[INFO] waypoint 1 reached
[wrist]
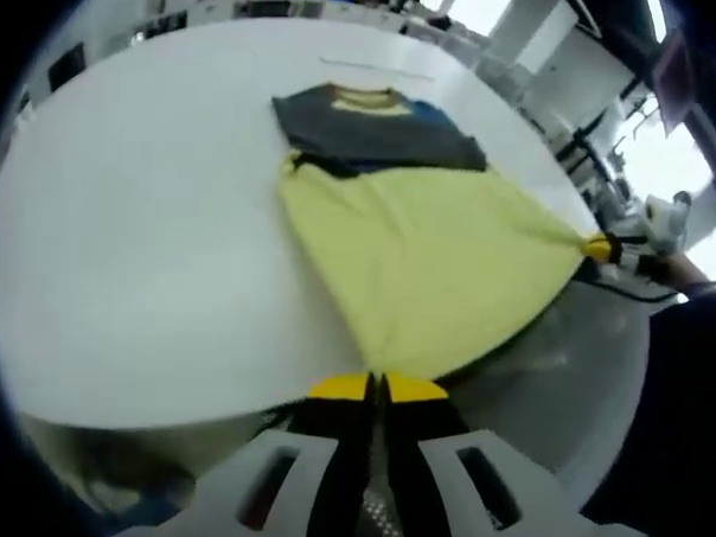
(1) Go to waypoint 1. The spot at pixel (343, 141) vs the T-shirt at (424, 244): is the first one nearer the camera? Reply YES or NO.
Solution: NO.
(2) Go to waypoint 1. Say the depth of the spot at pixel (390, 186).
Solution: 251 mm.
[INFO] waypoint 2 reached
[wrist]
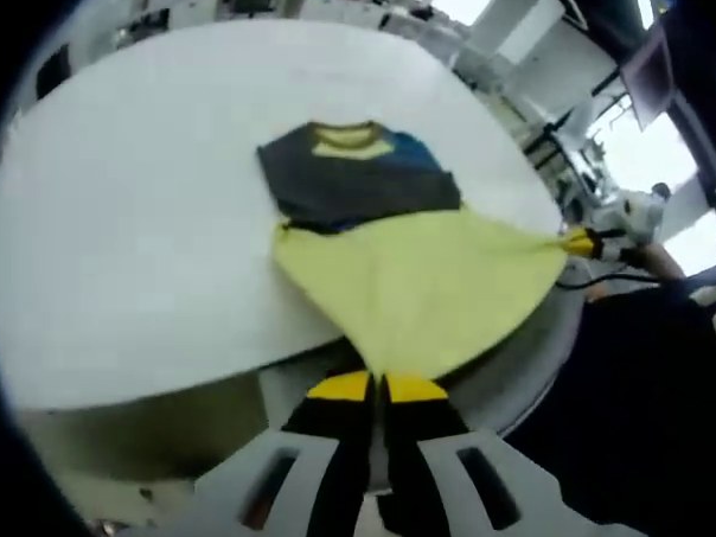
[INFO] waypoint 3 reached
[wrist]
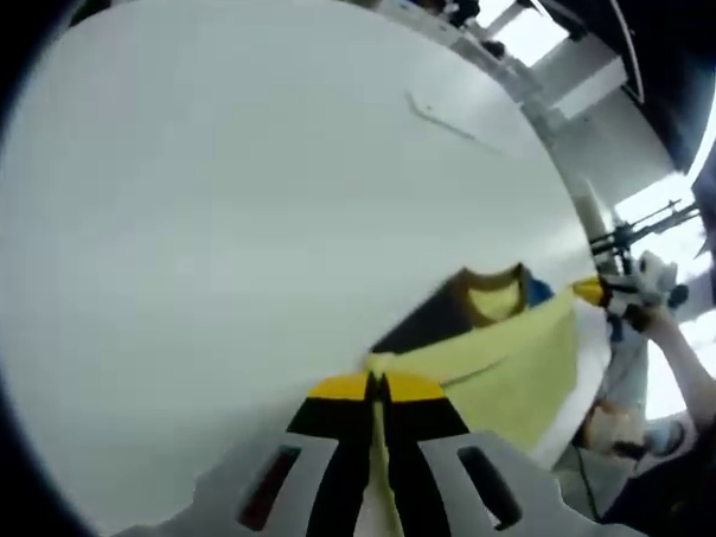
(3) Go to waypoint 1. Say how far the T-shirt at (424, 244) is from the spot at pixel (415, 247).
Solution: 11 mm.
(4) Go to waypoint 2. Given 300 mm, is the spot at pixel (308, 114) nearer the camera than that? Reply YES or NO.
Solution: NO.
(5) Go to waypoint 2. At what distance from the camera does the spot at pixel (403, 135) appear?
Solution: 446 mm.
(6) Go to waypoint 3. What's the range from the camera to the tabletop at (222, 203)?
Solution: 148 mm.
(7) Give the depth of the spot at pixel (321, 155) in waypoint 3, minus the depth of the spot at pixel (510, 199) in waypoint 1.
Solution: -107 mm.
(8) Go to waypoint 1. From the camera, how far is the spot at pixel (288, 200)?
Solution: 230 mm.
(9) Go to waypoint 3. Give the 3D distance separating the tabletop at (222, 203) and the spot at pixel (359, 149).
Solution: 134 mm.
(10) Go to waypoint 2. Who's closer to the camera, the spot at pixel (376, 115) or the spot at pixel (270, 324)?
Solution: The spot at pixel (270, 324).
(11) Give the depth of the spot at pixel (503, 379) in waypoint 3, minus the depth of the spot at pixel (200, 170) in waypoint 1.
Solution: -34 mm.
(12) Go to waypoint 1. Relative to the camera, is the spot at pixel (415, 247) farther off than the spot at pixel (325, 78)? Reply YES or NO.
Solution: NO.
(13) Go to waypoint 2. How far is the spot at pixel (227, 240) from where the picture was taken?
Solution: 272 mm.
